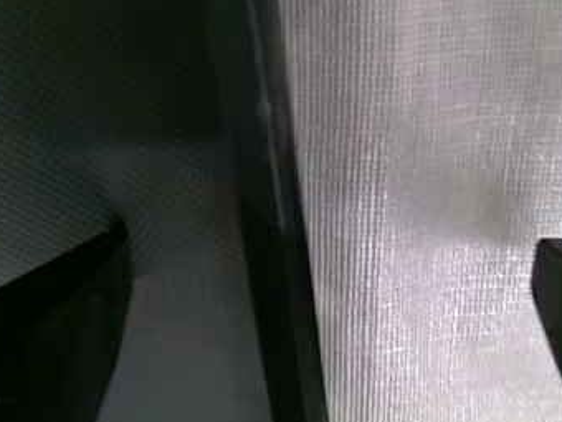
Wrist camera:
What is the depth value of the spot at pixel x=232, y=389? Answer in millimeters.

~123 mm

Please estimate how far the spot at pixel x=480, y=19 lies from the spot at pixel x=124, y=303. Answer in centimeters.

~7.2 cm

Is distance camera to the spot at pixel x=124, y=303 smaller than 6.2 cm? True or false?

false

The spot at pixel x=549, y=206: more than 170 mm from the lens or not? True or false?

false

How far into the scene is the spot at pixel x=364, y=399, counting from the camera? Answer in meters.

~0.129 m

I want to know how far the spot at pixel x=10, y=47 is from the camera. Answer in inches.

~3.6 in

